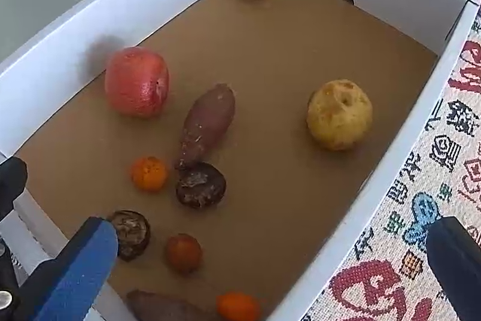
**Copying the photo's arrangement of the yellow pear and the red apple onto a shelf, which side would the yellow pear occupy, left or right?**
right

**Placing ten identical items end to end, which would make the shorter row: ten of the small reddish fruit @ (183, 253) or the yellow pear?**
the small reddish fruit

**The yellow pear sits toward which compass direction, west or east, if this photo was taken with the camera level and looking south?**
west

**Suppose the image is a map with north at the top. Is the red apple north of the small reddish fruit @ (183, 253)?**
yes

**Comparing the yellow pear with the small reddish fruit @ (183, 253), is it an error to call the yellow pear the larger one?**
no

